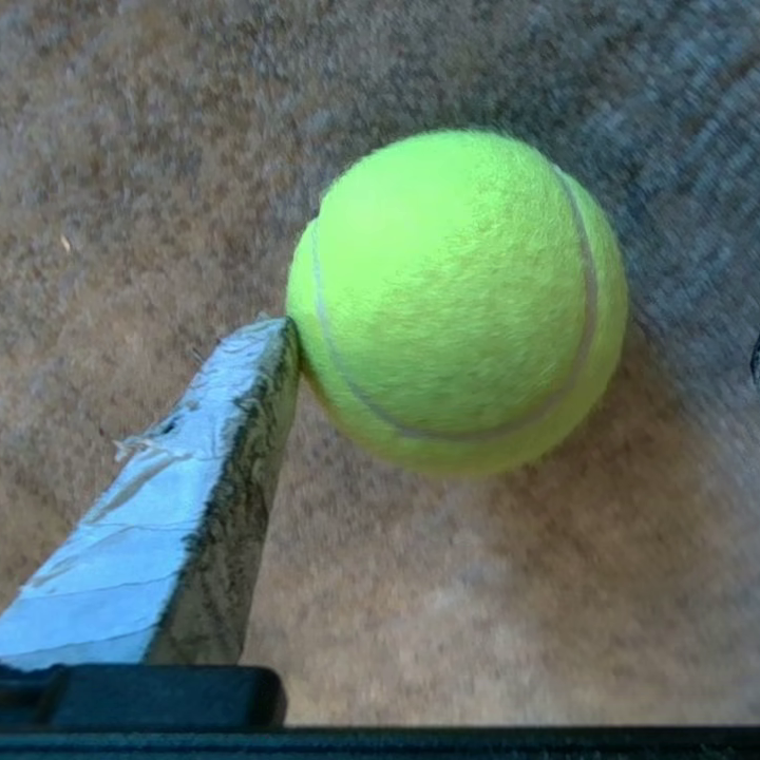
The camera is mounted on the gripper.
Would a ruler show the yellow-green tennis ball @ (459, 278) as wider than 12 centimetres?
no
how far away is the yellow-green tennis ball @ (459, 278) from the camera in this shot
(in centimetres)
That's 10.7 centimetres.
